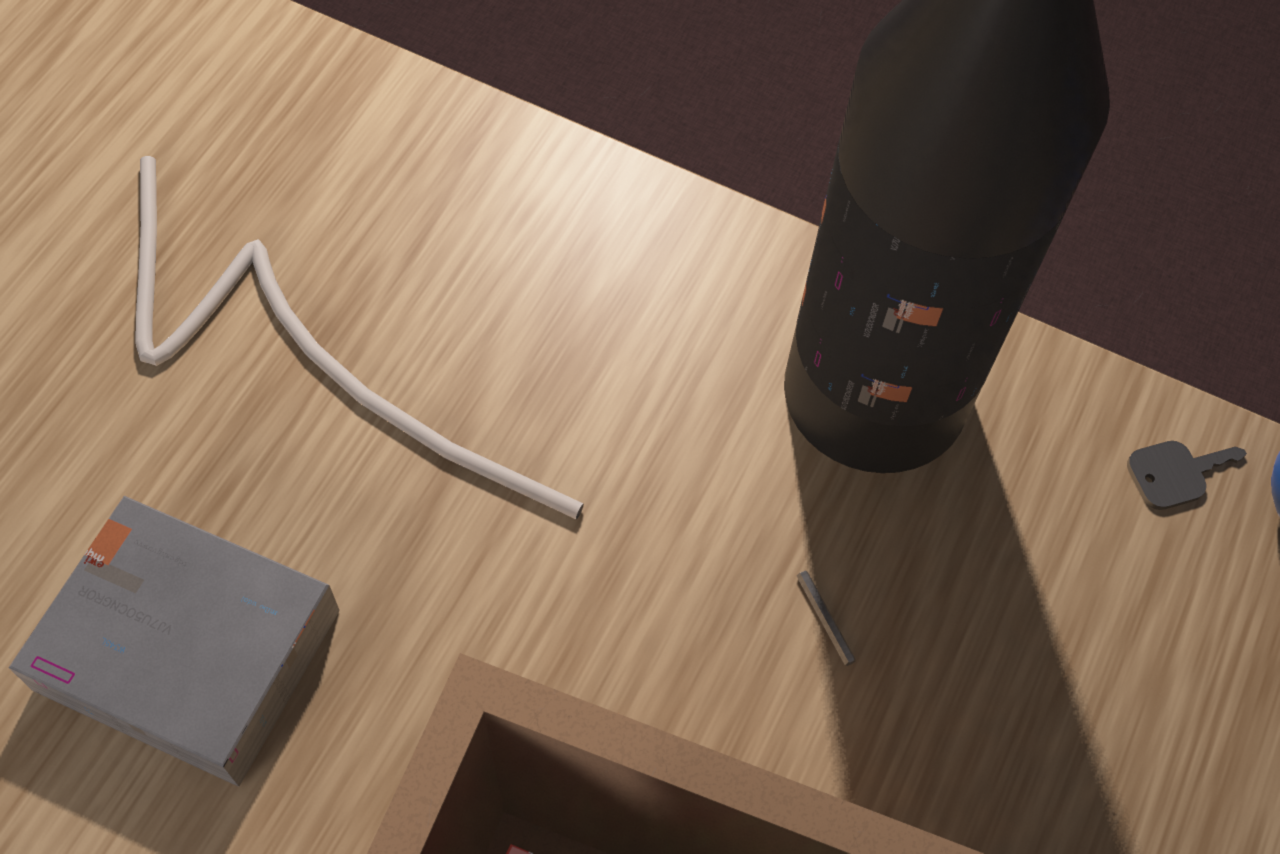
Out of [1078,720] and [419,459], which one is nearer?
[1078,720]

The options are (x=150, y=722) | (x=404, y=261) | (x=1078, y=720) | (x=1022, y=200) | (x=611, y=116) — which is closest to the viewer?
(x=1022, y=200)

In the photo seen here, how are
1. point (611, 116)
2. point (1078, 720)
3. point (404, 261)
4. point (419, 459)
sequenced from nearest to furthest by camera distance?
point (1078, 720), point (419, 459), point (404, 261), point (611, 116)

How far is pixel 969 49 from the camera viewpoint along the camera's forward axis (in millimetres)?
408

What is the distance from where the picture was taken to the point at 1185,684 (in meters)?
0.556

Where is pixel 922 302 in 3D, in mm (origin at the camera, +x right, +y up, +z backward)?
(92, 40, -485)

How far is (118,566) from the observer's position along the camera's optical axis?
53.6cm

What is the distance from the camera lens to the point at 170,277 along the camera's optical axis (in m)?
0.626

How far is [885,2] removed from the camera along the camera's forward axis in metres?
1.936

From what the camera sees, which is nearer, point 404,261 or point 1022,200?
point 1022,200

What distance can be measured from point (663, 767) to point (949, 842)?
0.263 feet

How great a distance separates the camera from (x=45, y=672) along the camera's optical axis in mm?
517

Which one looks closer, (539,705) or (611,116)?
(539,705)

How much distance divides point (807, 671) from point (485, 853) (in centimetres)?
13.4

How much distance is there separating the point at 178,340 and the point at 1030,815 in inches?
14.80

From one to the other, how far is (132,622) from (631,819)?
194mm

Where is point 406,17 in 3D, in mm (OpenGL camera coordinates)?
(-296, 520, -1898)

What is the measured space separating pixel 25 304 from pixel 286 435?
0.128m

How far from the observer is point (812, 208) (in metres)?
1.778

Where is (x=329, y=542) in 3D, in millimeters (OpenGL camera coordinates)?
(-119, -44, -572)

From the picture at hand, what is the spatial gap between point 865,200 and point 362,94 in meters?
0.299

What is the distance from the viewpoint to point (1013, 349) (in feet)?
2.044

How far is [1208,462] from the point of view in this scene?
598mm
